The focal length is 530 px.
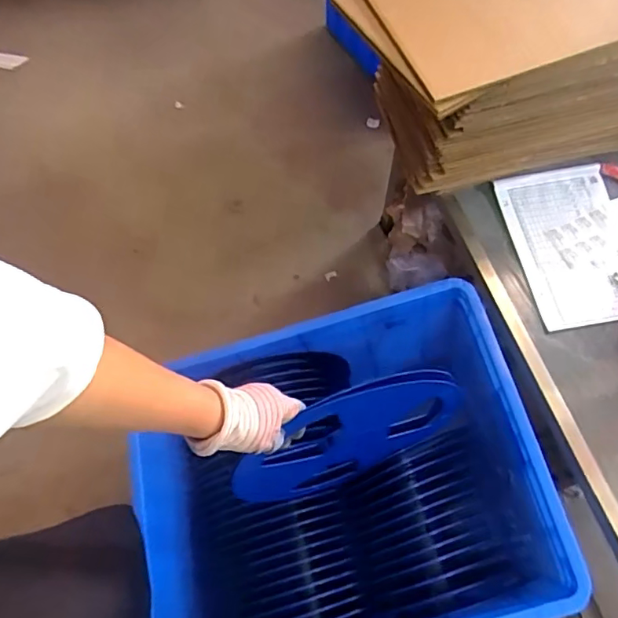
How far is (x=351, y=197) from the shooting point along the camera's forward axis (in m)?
1.528

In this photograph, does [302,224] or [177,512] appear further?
[302,224]

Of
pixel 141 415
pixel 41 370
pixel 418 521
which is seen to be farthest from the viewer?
pixel 418 521

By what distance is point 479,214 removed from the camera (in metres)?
0.941

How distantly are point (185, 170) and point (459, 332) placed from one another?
0.998 metres

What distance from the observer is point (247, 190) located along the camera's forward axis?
1.480 m

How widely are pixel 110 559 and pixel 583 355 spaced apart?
707 millimetres

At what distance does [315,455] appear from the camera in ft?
2.255

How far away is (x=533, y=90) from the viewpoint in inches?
28.82

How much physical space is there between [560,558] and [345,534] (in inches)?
11.97

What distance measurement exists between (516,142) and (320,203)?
77.5 centimetres

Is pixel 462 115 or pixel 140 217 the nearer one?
pixel 462 115

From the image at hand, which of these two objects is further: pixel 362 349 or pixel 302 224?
pixel 302 224

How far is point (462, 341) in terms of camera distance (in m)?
0.912

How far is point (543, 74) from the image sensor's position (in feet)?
2.282

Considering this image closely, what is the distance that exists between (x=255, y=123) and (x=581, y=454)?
4.215 feet

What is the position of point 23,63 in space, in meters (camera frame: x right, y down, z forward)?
(-0.922, -0.795, 1.766)

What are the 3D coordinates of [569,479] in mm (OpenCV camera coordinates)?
(542, 354, 1083)

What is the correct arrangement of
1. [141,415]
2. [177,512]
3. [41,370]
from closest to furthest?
[41,370] → [141,415] → [177,512]

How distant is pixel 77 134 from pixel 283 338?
4.045 feet

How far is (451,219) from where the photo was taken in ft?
3.144

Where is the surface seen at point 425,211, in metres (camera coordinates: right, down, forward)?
(0.280, -0.235, 1.257)

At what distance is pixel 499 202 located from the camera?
92.0 centimetres
